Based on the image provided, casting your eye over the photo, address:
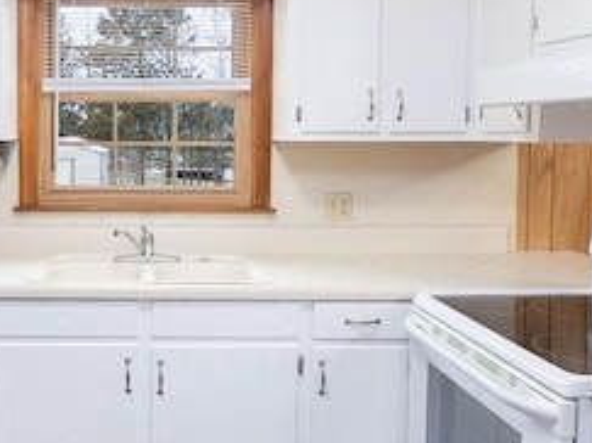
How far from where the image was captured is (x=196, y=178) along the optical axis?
2989 millimetres

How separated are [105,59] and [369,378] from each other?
5.08 feet

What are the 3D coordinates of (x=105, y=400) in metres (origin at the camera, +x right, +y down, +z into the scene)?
(-0.61, 0.57, 2.28)

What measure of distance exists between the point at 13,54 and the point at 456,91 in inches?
65.2

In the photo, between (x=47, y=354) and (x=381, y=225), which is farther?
(x=381, y=225)

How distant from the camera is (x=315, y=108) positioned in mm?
2715

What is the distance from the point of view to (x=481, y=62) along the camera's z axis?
9.13 feet

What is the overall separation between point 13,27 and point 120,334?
4.11ft

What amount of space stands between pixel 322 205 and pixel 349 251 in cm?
21

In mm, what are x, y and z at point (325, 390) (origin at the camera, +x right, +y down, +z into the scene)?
(70, 529, 2425)

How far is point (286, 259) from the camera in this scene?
115 inches

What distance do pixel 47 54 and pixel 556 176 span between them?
2048 millimetres

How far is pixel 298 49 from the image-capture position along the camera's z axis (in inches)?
105

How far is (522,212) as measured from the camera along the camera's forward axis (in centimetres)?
322

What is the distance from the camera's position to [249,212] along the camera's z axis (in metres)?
2.97

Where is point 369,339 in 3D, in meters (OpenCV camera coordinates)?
(0.21, 0.37, 2.44)

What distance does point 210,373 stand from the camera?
2.34 metres

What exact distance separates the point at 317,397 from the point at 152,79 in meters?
1.37

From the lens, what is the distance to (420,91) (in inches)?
110
